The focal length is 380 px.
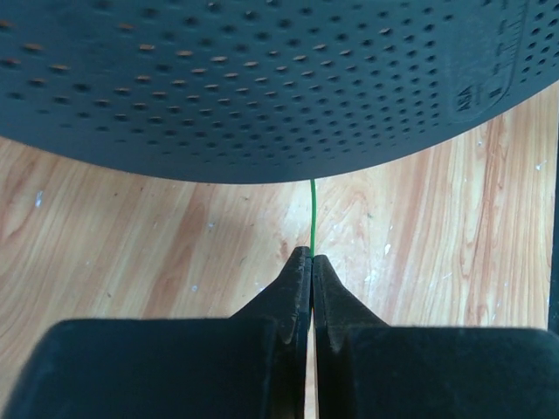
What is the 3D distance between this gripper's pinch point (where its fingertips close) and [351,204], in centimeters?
12.3

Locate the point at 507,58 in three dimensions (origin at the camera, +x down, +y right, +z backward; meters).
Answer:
(-0.037, 0.055, -0.086)

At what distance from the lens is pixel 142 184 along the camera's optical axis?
24.3 centimetres

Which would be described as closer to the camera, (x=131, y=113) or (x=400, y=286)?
(x=131, y=113)

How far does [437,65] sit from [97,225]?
0.690 ft

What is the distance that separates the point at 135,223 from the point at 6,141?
89 mm

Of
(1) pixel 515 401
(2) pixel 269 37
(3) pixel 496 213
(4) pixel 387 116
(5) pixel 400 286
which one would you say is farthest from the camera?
(3) pixel 496 213

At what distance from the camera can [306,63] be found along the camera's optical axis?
0.07 m

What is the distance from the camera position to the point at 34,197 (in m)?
0.23

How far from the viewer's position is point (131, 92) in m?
0.07

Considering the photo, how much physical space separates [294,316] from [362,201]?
0.19 metres

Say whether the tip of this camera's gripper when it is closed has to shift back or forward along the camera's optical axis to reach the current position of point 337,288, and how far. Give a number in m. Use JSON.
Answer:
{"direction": "back", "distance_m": 0.048}

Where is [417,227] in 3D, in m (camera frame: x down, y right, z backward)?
(0.013, 0.100, -0.267)

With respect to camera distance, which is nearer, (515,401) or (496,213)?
(515,401)

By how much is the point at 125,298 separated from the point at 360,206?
0.524ft

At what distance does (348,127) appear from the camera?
0.307 feet

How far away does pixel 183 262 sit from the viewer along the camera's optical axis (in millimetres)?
233

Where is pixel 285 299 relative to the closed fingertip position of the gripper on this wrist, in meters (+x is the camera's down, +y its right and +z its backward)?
(0.002, -0.012, 0.055)

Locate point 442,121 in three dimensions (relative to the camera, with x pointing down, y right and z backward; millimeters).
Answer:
(-25, 46, -103)

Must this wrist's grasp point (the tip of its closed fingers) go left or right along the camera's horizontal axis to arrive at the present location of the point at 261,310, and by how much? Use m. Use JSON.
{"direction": "left", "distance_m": 0.017}

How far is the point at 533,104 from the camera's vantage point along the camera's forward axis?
1.058 feet

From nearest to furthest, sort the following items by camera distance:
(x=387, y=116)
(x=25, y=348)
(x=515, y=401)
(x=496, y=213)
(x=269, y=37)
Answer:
1. (x=515, y=401)
2. (x=269, y=37)
3. (x=387, y=116)
4. (x=25, y=348)
5. (x=496, y=213)

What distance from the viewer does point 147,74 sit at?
6.9 centimetres

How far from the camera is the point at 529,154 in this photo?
30.5cm

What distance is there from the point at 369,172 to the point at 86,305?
0.20 m

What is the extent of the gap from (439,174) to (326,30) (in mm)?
244

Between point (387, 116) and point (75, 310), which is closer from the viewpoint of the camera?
point (387, 116)
